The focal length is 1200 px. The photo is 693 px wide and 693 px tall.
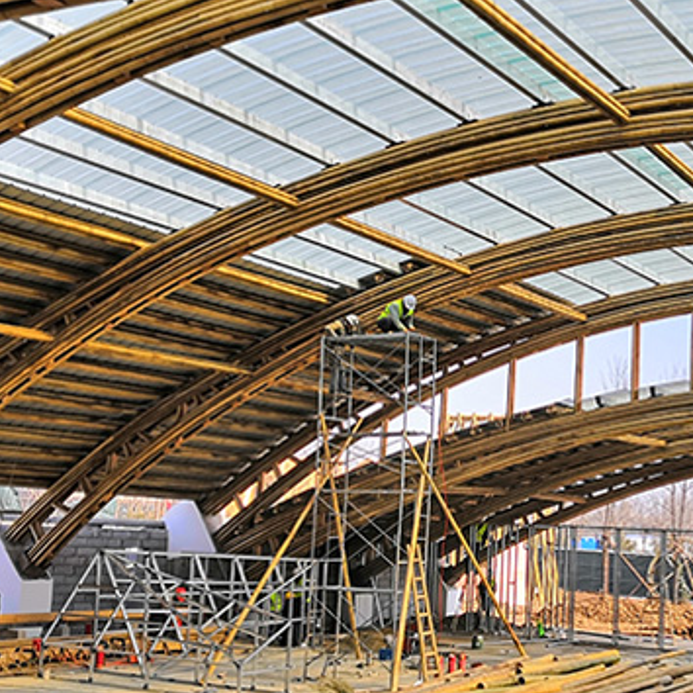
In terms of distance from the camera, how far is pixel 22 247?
20.7 meters

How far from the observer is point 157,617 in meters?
32.2

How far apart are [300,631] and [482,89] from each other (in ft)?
72.0

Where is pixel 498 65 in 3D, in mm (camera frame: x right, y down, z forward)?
(2014, -3713, 16009)

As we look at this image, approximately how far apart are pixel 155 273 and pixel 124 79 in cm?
776

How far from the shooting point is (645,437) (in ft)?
109

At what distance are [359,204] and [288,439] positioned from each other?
14372 mm

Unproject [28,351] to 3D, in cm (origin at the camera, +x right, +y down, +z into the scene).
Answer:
(-604, 10, 2303)

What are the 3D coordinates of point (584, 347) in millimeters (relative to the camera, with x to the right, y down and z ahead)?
(5908, 28, 29599)

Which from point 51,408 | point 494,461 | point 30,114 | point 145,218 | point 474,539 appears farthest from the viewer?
point 474,539

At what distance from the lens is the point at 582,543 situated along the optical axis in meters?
69.5

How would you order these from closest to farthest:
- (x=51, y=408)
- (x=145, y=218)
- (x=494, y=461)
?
(x=145, y=218), (x=51, y=408), (x=494, y=461)

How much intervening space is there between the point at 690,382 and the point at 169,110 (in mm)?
16540

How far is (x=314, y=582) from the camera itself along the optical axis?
22.3 m

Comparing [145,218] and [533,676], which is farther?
[145,218]

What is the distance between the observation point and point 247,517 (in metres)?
33.7

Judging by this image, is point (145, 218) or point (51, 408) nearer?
point (145, 218)

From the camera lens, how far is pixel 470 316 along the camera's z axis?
93.0 feet

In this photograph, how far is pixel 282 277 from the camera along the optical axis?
24.7 m

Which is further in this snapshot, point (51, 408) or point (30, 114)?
point (51, 408)

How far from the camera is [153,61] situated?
13677mm

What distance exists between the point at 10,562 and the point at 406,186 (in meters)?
15.4

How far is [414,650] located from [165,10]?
61.2 ft
